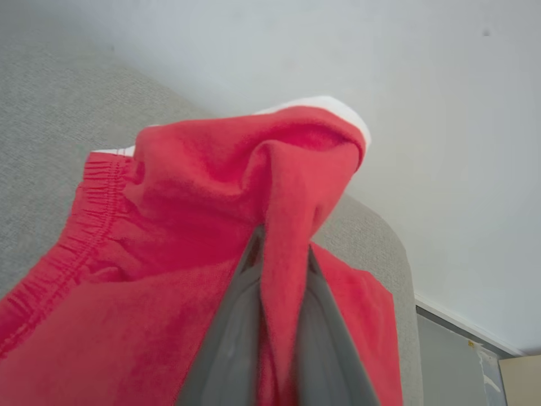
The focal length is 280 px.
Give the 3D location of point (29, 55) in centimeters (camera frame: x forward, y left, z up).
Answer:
(24.4, 20.4, 12.5)

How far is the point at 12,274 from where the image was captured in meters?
0.151

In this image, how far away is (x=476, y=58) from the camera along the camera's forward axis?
0.322 meters

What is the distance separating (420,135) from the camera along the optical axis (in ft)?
1.318

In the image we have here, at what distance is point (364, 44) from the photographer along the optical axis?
13.79 inches

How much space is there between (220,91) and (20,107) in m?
0.281

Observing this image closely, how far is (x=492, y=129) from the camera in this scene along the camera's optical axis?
1.201ft

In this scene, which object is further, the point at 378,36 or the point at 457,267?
the point at 457,267

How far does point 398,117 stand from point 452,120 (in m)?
0.073

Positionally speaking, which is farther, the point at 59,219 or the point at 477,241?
the point at 477,241

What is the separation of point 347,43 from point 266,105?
0.145 metres

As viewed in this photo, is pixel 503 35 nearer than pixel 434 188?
Yes

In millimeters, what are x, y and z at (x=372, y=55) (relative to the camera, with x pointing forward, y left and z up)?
(356, -130, 189)

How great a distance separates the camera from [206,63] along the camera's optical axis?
1.398ft

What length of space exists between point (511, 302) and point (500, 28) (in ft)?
1.938

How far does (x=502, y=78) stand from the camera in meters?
0.326

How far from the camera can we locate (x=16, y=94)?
0.705 ft

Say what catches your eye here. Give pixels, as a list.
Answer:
- garment (181, 236)
